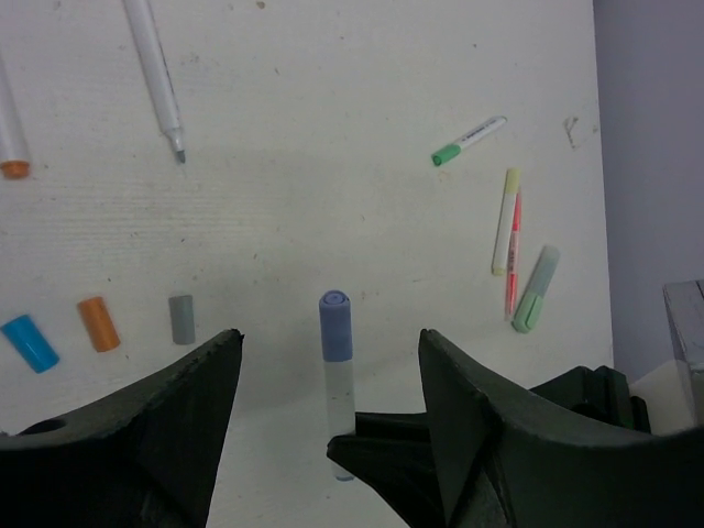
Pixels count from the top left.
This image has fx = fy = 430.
How far apart, point to point, are the yellow pen at pixel column 505, row 220 and the grey cap at pixel column 182, row 319? In cm, please.
35.1
In terms of distance from the camera, does the mint-green marker at pixel column 536, row 288 exceed the orange cap at pixel column 100, row 323? Reply YES or NO.
YES
Please tell me whether the table at pixel column 331, row 198 or the red pen at pixel column 514, row 265 is farther from the camera.
red pen
What depth would a depth sensor at the camera report for the green-capped pen at pixel column 468, row 142? In cm, please.
43.2
The blue cap at pixel column 30, row 342 is less than 30 cm from camera, true? Reply YES or NO.
YES
